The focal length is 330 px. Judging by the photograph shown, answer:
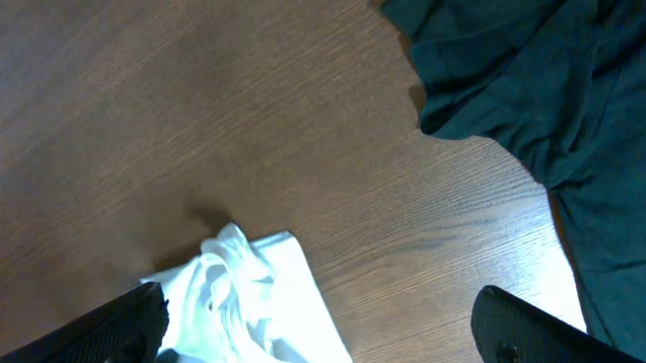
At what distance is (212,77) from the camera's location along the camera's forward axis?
0.976 ft

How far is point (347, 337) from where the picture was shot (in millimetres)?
323

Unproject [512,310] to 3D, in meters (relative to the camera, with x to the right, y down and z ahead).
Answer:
(0.045, 0.031, 0.078)

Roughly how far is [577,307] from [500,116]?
0.584ft

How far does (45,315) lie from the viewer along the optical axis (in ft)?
1.283

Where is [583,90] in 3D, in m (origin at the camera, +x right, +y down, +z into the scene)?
(0.187, -0.065, 0.235)

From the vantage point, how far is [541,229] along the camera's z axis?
0.272 m

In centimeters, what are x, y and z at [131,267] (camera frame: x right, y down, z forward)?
(-20.9, 9.3, 35.4)

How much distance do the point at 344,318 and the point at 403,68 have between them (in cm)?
23.6

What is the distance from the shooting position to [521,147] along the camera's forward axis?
258 mm

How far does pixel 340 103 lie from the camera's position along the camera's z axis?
0.924 feet

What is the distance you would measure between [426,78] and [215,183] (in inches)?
8.32

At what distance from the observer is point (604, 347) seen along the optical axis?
2.42 inches

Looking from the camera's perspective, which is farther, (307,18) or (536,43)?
(307,18)

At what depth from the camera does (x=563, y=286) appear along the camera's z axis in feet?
0.911

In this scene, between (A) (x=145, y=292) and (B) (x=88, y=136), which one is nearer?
(A) (x=145, y=292)

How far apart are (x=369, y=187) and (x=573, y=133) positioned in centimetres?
15.7

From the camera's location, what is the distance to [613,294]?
0.873 feet

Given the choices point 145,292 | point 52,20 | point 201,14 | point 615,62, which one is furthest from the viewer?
point 52,20

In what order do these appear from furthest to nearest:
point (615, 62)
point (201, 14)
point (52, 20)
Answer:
1. point (52, 20)
2. point (201, 14)
3. point (615, 62)

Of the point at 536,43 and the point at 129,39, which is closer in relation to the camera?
the point at 536,43

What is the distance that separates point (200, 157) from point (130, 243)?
0.131m

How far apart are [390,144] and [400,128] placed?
1.5 cm
